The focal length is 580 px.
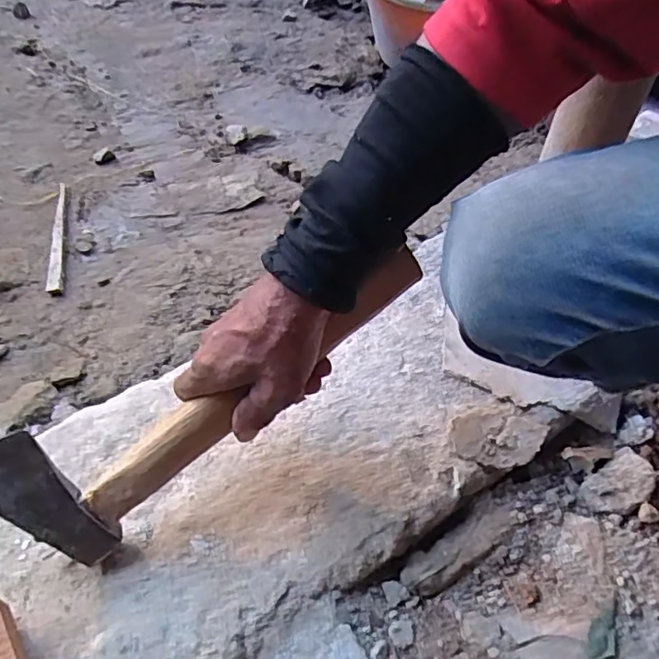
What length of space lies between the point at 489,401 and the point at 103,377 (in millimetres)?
386

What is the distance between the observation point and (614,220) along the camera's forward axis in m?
0.291

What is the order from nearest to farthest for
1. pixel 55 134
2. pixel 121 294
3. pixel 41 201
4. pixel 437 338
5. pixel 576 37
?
pixel 576 37 → pixel 437 338 → pixel 121 294 → pixel 41 201 → pixel 55 134

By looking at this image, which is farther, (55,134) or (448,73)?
(55,134)

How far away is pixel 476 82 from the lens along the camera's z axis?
1.099 feet

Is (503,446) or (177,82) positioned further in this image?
(177,82)

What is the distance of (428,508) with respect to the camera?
0.472 m

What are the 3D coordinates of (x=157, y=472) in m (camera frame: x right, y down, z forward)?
(-0.124, 0.103, 0.418)

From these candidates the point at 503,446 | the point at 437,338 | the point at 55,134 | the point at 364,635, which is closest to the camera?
the point at 364,635

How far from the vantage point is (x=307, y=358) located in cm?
38.5

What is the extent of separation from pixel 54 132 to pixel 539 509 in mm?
859

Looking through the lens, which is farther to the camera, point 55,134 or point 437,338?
point 55,134

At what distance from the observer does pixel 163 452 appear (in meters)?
0.414

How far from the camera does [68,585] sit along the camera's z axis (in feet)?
1.415

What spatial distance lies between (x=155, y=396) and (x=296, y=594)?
0.214 m

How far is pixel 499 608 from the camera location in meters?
0.459

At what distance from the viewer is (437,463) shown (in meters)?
0.493

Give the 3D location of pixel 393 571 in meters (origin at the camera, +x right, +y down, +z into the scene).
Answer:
(0.051, 0.194, 0.467)

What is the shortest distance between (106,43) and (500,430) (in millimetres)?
1007

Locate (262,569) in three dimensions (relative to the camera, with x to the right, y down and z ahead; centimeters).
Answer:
(-5.1, 18.1, 43.9)

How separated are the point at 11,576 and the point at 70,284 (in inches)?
14.30

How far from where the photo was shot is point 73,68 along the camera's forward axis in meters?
1.023

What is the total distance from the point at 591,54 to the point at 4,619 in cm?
50.9
